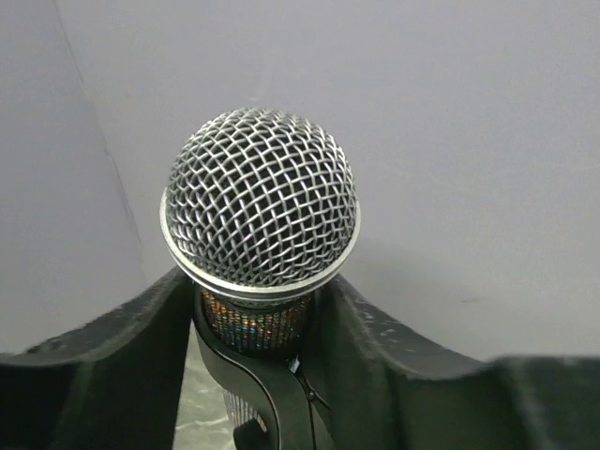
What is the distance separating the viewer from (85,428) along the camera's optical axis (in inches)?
2.33

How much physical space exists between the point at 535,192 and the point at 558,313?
98mm

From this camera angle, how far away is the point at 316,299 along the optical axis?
0.124 metres

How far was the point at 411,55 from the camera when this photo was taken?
0.655 feet

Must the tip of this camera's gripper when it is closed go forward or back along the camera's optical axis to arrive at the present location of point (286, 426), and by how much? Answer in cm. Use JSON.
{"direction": "back", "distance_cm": 2.6}

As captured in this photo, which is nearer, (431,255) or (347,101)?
(347,101)

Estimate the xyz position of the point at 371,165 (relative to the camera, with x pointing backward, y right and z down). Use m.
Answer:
(-0.250, 0.043, -0.036)

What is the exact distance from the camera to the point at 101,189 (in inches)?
13.73

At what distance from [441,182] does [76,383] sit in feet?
0.728

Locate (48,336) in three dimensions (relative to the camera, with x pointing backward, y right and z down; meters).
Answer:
(-0.340, -0.221, 0.098)

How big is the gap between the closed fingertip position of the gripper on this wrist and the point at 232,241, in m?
0.060

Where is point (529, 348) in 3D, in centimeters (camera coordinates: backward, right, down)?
(-30.3, 16.7, 9.0)

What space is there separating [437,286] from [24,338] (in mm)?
328

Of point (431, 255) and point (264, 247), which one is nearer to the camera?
point (264, 247)

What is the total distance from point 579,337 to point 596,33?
197 mm

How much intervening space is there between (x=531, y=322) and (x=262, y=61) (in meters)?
0.247

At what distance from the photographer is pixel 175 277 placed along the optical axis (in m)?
0.124

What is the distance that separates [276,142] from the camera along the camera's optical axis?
0.093m

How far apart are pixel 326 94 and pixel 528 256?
0.508 feet

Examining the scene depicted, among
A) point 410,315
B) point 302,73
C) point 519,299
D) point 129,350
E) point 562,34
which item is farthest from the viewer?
point 410,315

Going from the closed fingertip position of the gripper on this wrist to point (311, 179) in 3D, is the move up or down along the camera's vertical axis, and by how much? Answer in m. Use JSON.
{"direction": "up", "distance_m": 0.029}

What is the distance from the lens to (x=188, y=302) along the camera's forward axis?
0.409ft

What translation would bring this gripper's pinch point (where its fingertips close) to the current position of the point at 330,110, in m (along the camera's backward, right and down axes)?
(-0.088, 0.032, -0.085)

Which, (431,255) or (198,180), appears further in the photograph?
(431,255)

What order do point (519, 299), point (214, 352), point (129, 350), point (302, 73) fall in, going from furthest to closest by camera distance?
1. point (519, 299)
2. point (302, 73)
3. point (214, 352)
4. point (129, 350)

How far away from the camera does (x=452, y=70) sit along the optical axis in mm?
197

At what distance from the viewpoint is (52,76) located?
0.874ft
